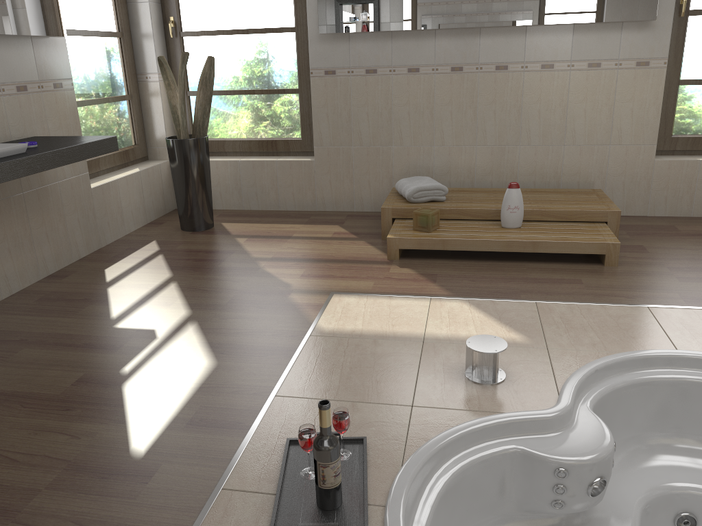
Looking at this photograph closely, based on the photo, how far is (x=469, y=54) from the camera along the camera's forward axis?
165 inches

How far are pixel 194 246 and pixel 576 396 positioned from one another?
263 centimetres

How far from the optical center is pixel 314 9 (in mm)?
4297

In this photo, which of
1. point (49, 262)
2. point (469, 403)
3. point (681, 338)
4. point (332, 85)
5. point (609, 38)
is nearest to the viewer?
point (469, 403)

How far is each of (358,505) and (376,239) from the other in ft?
8.23

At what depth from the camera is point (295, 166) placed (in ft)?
15.4

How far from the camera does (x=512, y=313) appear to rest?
280cm

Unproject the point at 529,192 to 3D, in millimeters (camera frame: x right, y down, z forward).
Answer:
(1230, -489, 4187)

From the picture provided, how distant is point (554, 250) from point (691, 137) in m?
1.72

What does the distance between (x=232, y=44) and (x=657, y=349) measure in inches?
146

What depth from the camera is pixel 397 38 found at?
4.26 metres

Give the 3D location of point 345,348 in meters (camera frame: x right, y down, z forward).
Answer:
(-0.02, 0.36, 2.51)

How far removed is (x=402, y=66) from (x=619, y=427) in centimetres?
290

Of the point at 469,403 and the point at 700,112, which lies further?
the point at 700,112

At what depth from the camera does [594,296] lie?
2954 mm

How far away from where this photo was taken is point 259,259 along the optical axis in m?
3.67

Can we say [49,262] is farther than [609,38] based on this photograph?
No

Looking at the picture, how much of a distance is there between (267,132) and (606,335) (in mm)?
3177

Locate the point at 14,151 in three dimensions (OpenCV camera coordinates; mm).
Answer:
(-1483, -490, 2676)

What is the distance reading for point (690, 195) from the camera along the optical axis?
4229 millimetres

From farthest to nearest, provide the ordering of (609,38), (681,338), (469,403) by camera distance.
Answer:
(609,38)
(681,338)
(469,403)

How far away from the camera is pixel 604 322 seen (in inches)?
105
